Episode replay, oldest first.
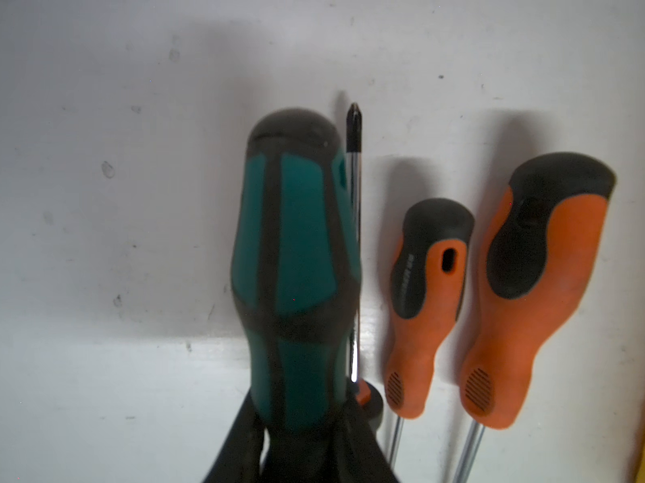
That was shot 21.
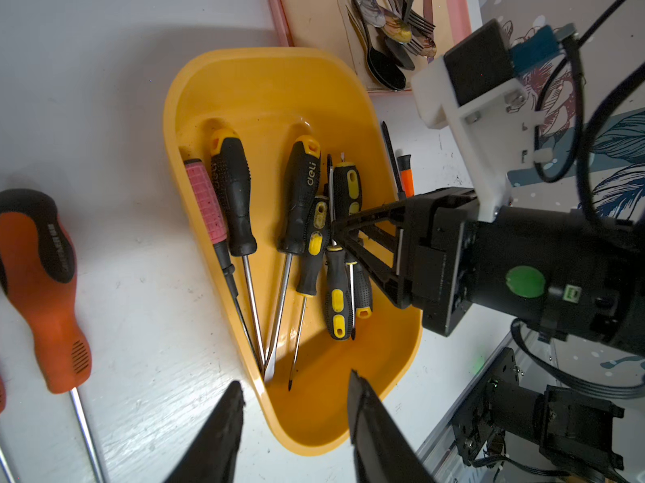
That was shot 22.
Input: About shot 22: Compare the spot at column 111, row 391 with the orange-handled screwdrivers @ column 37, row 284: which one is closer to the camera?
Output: The orange-handled screwdrivers @ column 37, row 284
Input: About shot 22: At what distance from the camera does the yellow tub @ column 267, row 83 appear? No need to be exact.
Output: Roughly 0.19 meters
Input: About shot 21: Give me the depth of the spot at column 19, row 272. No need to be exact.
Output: Roughly 0.09 meters
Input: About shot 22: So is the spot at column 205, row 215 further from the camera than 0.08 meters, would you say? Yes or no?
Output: Yes
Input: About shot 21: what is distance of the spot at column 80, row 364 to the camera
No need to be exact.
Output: Roughly 0.10 meters
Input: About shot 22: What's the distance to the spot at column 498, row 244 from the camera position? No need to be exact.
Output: Roughly 0.14 meters
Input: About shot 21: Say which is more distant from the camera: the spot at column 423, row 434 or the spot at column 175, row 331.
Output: The spot at column 423, row 434
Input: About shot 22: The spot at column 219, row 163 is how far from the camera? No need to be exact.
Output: Roughly 0.18 meters
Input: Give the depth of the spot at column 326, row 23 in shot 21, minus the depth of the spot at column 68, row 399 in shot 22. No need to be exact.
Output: -0.05 meters
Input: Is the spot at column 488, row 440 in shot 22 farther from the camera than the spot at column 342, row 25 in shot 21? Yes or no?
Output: Yes
